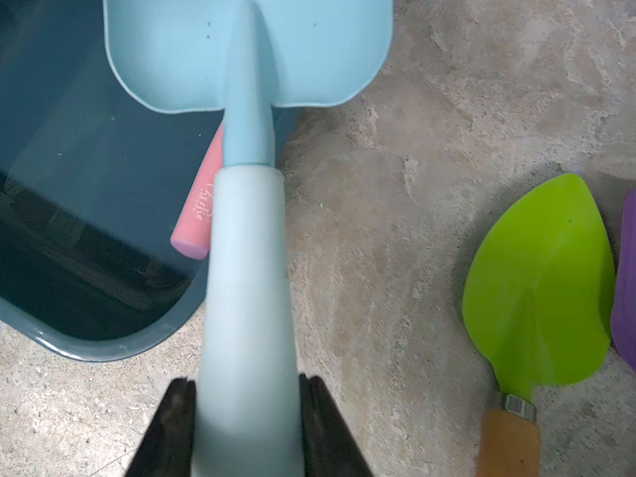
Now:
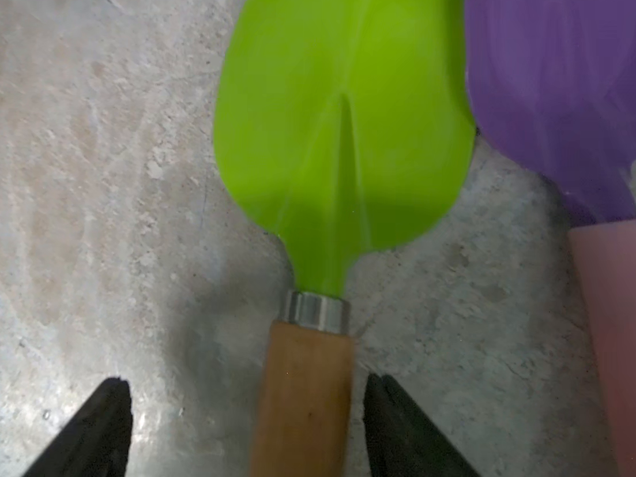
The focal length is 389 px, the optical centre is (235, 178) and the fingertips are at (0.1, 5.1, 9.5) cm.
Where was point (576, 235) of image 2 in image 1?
out of view
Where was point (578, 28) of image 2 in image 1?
out of view
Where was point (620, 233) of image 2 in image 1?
out of view
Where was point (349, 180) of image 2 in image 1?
[535, 342]
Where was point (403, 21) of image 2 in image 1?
[576, 268]
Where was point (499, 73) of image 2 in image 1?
[628, 317]
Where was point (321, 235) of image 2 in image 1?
[516, 366]
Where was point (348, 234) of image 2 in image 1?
[535, 368]
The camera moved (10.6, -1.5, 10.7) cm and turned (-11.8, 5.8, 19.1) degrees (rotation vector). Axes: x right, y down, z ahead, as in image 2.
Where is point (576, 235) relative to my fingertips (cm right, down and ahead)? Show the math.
Match in image 1: out of view, so can't triangulate
Depth ≈ 9.9 cm
Right of the camera = (x - centre x) × depth / focal length = (576 - 235) × 9.9 / 389 = 8.7 cm
Down from the camera = (y - centre y) × depth / focal length = (235 - 178) × 9.9 / 389 = 1.5 cm
From the fingertips = (right, down, depth) - fingertips = (8.7, 1.5, 9.9) - (0.1, 5.1, 9.5) = (8.6, -3.6, 0.4) cm
If I closed now, would that point be between the fingertips? no
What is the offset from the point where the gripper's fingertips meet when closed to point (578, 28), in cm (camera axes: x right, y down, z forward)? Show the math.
Match in image 1: out of view, so can't triangulate
Depth ≈ 10.2 cm
Right of the camera ≈ 9.0 cm
Down from the camera ≈ -3.7 cm
From the fingertips = (right, down, depth) - fingertips = (9.0, -3.7, 10.2) - (0.1, 5.1, 9.5) = (8.9, -8.8, 0.7) cm
If I closed now, would that point be between the fingertips? no
